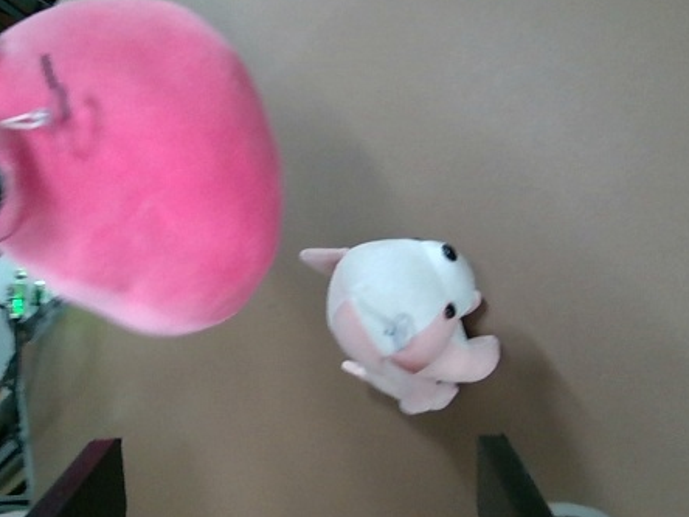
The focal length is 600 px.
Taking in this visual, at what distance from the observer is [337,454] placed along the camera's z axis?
60.7 centimetres

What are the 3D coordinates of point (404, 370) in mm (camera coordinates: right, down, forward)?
(42, 79, 433)

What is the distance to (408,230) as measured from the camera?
0.619m

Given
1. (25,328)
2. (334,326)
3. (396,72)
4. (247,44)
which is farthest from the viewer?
(25,328)

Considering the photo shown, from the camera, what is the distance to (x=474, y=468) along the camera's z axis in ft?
1.715

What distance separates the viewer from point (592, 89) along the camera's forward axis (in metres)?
0.539

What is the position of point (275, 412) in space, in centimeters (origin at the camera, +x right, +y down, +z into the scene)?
(-7.6, 16.7, 66.5)

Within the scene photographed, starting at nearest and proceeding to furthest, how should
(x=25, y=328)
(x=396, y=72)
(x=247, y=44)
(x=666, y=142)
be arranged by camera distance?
(x=666, y=142), (x=396, y=72), (x=247, y=44), (x=25, y=328)

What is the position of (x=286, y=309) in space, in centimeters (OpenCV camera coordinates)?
(-6.6, 5.8, 69.0)

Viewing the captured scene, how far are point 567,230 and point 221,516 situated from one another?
47.6 centimetres

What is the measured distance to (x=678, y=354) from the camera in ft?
1.483

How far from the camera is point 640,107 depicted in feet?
1.670

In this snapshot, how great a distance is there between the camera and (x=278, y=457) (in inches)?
25.52

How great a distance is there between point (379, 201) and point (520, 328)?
20.9 cm

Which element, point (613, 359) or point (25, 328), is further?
point (25, 328)

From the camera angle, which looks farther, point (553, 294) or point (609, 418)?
point (553, 294)

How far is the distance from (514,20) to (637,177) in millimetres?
218

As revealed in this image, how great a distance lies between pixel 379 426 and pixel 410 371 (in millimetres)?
166

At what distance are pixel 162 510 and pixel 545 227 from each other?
0.550 meters

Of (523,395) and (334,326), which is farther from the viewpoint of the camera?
(523,395)

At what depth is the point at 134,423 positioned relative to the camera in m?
0.797

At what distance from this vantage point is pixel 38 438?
92.0 centimetres

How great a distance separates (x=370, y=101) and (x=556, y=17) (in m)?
0.219
